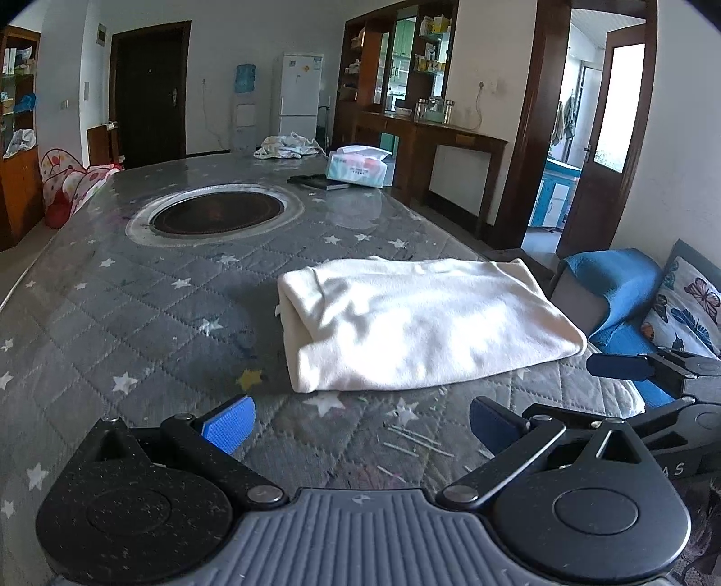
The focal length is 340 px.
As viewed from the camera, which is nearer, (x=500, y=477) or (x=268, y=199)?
(x=500, y=477)

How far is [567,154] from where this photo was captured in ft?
9.19

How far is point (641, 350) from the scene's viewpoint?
82.7 centimetres

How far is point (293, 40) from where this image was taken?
3078mm

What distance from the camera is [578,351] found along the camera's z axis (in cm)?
27.5

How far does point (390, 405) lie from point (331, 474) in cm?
6.8

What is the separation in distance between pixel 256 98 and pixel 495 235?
3360 mm

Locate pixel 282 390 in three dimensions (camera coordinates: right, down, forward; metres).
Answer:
(-0.057, 0.052, 0.230)

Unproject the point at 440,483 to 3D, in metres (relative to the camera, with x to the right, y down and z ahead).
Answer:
(0.048, 0.102, 0.184)

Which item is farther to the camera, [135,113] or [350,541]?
[135,113]

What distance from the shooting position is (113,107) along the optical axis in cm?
264.3

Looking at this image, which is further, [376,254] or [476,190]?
[476,190]

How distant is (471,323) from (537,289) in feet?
0.36

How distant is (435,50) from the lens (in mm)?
2372

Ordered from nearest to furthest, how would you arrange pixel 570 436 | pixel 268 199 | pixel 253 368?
pixel 570 436, pixel 253 368, pixel 268 199

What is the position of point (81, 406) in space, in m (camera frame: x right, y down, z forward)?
(-0.213, 0.068, 0.180)

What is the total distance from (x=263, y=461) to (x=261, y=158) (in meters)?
0.92

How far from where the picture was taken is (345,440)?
8.02 inches

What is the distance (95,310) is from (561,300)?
3.775 ft

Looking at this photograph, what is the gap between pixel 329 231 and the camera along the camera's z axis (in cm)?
46.5

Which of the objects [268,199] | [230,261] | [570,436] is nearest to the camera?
[570,436]

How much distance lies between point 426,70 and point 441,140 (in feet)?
4.91

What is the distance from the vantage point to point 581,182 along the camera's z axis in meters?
1.94
